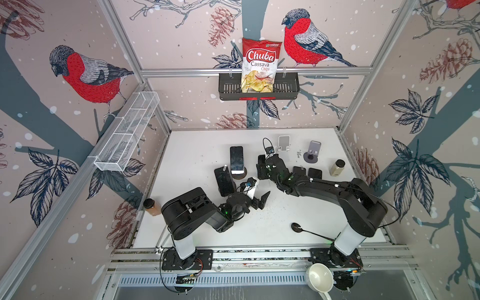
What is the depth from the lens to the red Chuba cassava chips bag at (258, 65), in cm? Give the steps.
True size ≈ 23.6 cm
Opposite edges: (255, 91), (262, 39)
Apparent size = √((262 − 255)² + (91 − 39)²) = 52 px
Focal length ≈ 180 px
Distance = focal length × true size / apparent size = 180 × 23.6 / 52 = 81.7 cm
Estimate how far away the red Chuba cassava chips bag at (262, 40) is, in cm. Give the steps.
True size ≈ 18.1 cm
Opposite edges: (242, 38), (281, 42)
Apparent size = √((281 − 242)² + (42 − 38)²) = 39 px
Distance = focal length × true size / apparent size = 180 × 18.1 / 39 = 83.5 cm
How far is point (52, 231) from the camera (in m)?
0.495
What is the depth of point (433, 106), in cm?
64.2
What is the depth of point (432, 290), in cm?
68.3
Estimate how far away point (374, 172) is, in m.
0.962
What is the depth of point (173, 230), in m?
0.456
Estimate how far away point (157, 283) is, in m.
0.703
